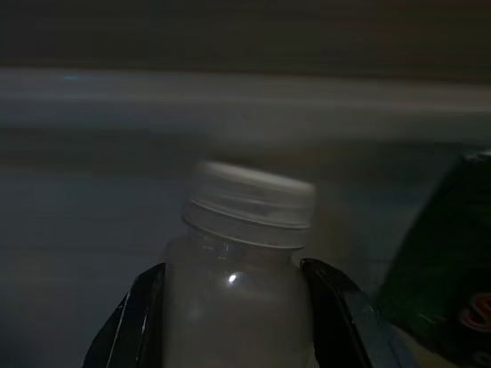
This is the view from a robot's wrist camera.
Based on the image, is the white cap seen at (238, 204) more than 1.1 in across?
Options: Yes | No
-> No
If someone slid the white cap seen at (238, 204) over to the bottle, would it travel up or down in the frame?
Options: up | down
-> down
